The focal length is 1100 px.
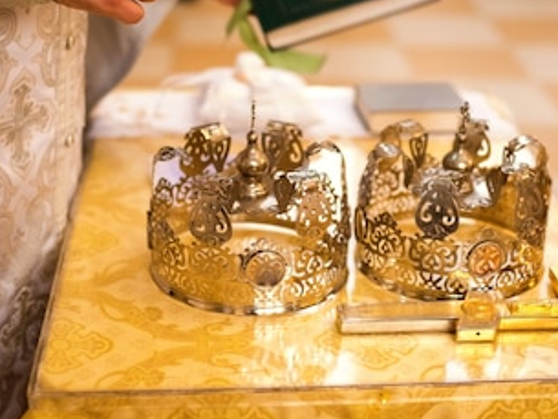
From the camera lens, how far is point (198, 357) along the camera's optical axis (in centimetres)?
112

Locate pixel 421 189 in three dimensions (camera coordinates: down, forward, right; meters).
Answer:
(-0.03, 1.37, 0.18)

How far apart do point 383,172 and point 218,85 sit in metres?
0.45

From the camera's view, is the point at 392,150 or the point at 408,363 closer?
the point at 408,363

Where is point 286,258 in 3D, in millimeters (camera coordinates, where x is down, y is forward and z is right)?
(53, 1178, 8)

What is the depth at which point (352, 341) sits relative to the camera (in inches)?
45.1

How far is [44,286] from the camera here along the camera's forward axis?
1390 mm

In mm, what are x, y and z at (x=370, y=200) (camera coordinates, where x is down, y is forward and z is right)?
(-11, 1363, 113)

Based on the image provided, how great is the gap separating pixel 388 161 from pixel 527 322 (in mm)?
330

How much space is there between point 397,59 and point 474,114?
2209mm

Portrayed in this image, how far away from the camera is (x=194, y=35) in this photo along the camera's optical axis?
417 cm

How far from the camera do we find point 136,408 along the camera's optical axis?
107 centimetres

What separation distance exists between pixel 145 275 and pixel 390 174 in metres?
0.37

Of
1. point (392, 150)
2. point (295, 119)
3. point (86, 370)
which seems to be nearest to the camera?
point (86, 370)

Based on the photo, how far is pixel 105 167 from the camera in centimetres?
157

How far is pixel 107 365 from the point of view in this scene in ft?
3.62

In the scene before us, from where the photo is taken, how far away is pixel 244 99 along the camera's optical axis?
5.68 feet

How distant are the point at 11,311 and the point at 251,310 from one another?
0.34 m

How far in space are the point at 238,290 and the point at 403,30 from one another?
3.26 meters

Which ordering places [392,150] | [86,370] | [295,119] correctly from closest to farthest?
[86,370]
[392,150]
[295,119]

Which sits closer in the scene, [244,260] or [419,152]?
[244,260]

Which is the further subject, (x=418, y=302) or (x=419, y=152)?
(x=419, y=152)

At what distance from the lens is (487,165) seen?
1.56 m
